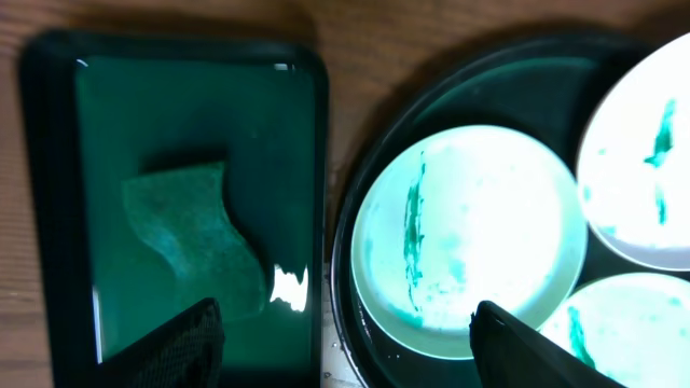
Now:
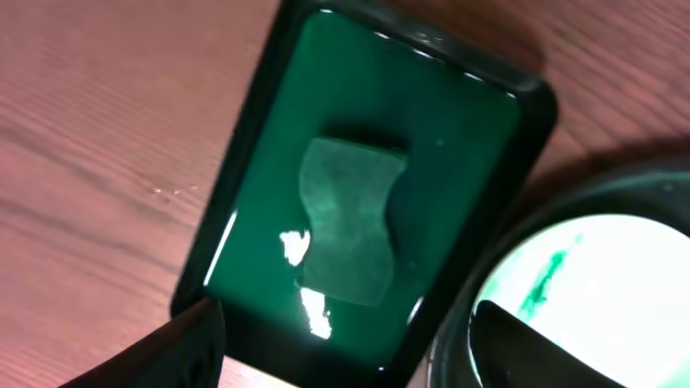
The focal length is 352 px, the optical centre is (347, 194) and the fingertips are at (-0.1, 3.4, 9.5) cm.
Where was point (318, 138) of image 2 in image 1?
[125, 180]
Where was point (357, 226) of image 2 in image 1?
[204, 245]
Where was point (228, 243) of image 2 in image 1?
[104, 316]
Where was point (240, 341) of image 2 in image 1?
out of view
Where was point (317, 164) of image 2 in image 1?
[137, 204]
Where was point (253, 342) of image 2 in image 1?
out of view
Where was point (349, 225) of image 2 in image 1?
[195, 247]
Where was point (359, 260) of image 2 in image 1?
[221, 276]
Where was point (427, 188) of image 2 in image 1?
[264, 182]
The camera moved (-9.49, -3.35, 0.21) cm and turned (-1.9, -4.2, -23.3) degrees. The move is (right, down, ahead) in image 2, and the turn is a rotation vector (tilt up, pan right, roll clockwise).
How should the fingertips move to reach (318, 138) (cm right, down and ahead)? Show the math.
Same point in image 1: (125, 180)
Lens distortion: small
Without the rotation = (125, 180) rotated by (1.9, 4.2, 23.3) degrees = (182, 91)
Parallax in x = 182 - 318 = -136 px
Pixels from centre = 182 - 347 = -165 px
Depth = (focal length * move right - pixels from centre * move ahead) / parallax = (352 * (-9.49) - (-165) * 0.21) / (-136) = (-3340.48 - (-34.65)) / (-136) = -3305.83 / (-136) = 24.3 cm
Right of the camera = (x - centre x) * depth / focal length = (318 - 347) * 24.3 / 352 = -2.0 cm
Down from the camera = (y - centre y) * depth / focal length = (138 - 194) * 24.3 / 352 = -3.9 cm
Offset = (right, down, depth) - fingertips = (-2.0, -3.9, 24.3) - (-0.1, 3.4, 9.5) = (-1.9, -7.3, 14.8) cm
Would closing now pinch that exact spot? no
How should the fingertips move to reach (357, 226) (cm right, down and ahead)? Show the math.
Same point in image 1: (204, 245)
Lens distortion: small
Without the rotation = (204, 245) rotated by (1.9, 4.2, 23.3) degrees = (227, 178)
Parallax in x = 227 - 357 = -130 px
Pixels from centre = 227 - 347 = -120 px
Depth = (focal length * move right - pixels from centre * move ahead) / parallax = (352 * (-9.49) - (-120) * 0.21) / (-130) = (-3340.48 - (-25.2)) / (-130) = -3315.28 / (-130) = 25.5 cm
Right of the camera = (x - centre x) * depth / focal length = (357 - 347) * 25.5 / 352 = 0.7 cm
Down from the camera = (y - centre y) * depth / focal length = (226 - 194) * 25.5 / 352 = 2.3 cm
Offset = (right, down, depth) - fingertips = (0.7, 2.3, 25.5) - (-0.1, 3.4, 9.5) = (0.8, -1.1, 16.0) cm
Would closing now pinch that exact spot? no
